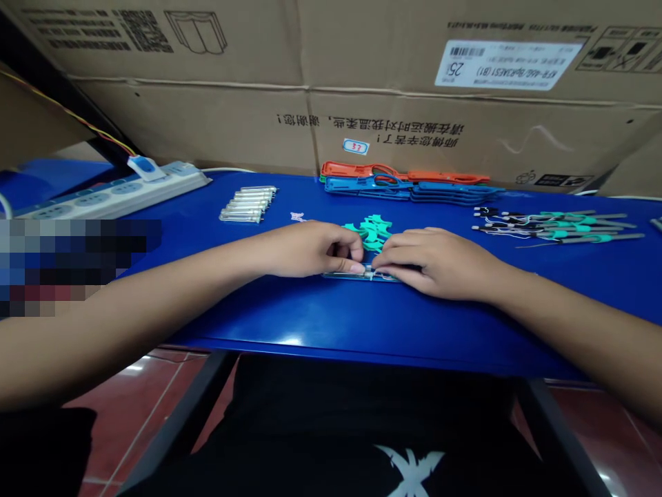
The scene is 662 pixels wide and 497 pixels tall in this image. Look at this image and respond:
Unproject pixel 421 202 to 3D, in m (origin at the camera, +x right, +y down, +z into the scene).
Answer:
(0.157, -0.107, 0.368)

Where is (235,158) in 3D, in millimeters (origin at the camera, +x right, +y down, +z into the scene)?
(-178, -227, 444)

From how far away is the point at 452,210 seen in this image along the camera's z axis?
1.155 feet

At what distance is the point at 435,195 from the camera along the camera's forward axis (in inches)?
14.29

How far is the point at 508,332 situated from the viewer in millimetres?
204

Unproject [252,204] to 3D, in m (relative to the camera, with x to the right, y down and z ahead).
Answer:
(-0.125, -0.093, 0.373)

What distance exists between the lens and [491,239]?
30.1 centimetres

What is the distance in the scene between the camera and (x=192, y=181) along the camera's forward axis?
41.0 cm

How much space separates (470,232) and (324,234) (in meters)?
0.233

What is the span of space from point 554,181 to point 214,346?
2.020 ft

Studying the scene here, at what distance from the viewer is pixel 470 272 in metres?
0.180

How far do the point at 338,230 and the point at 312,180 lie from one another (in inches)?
10.11

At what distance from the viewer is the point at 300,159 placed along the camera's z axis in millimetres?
418

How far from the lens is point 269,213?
367 millimetres

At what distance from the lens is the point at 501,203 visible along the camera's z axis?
35.9 cm
